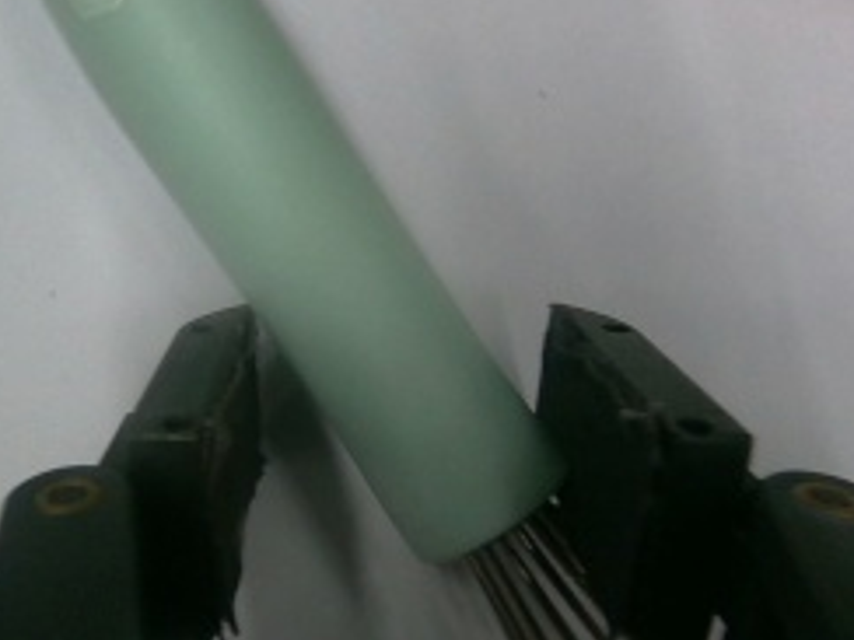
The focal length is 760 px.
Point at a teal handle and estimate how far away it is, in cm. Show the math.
Position in the image: (197, 78)
Opposite edges: (214, 252), (354, 159)
Apparent size = sqrt((354 - 214)^2 + (252 - 159)^2) = 168 px
Real size: about 2.4 cm
Depth = focal length * real size / apparent size = 760 * 2.4 / 168 = 10.9 cm
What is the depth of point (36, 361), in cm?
11.1
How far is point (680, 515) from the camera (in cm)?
6.8
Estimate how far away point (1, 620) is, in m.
0.053
